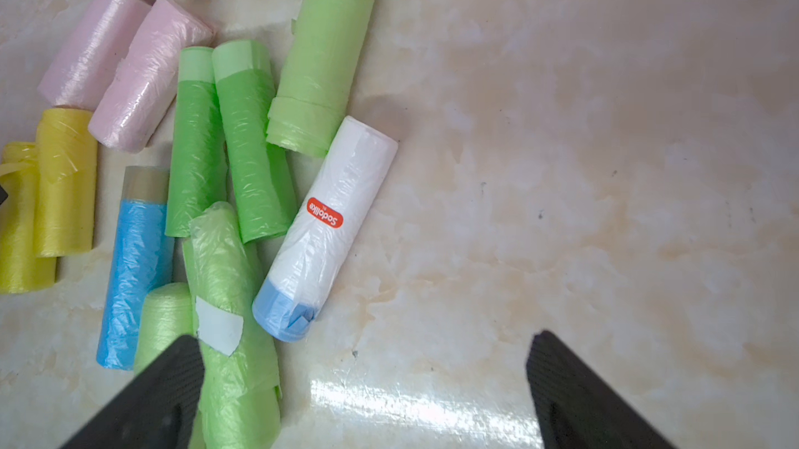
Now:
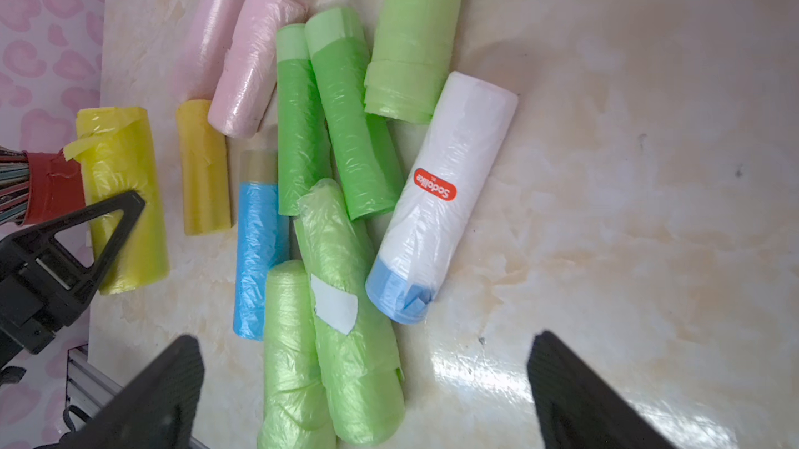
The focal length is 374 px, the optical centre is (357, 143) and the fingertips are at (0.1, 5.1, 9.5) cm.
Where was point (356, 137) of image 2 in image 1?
[255, 164]
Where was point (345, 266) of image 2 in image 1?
[233, 287]
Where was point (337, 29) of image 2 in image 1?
[245, 60]
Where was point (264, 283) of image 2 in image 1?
[140, 308]
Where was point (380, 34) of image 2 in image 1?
[287, 73]
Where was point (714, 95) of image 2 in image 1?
[529, 158]
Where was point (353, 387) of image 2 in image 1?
[231, 407]
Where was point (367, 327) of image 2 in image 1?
[250, 347]
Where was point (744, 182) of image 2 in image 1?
[543, 223]
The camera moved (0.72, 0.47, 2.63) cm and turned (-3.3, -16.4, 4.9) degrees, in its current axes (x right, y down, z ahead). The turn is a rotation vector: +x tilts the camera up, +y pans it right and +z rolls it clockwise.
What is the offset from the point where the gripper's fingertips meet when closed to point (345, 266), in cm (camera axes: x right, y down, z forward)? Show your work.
Match in image 1: (233, 287)
Lens distortion: small
With the camera's turn undone = (233, 287) rotated by (3.3, 16.4, -4.9) degrees = (356, 262)
Disparity in x = 356 − 345 = 11 px
Pixels from centre = 356 − 357 = -1 px
Depth = (focal length × move right − pixels from centre × move ahead) ÷ disparity = (374 × 0.72 − (-1) × 2.63) ÷ 11 = (269.28 − (-2.63)) ÷ 11 = 271.91 ÷ 11 = 24.7 cm
Right of the camera ≈ -0.8 cm
Down from the camera ≈ 7.6 cm
Offset = (right, down, depth) − fingertips = (-0.8, 7.6, 24.7) − (0.1, 5.1, 9.5) = (-0.9, 2.5, 15.2) cm
Would the fingertips close on that exact spot? no
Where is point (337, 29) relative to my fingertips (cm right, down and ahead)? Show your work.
Match in image 1: (245, 60)
Lens distortion: small, but non-square pixels can throw off triangulation
Depth by eye ≈ 27.7 cm
Right of the camera ≈ -1.5 cm
Down from the camera ≈ -7.9 cm
Offset = (right, down, depth) − fingertips = (-1.5, -7.9, 27.7) − (0.1, 5.1, 9.5) = (-1.6, -13.0, 18.2) cm
Would the fingertips close on that exact spot? no
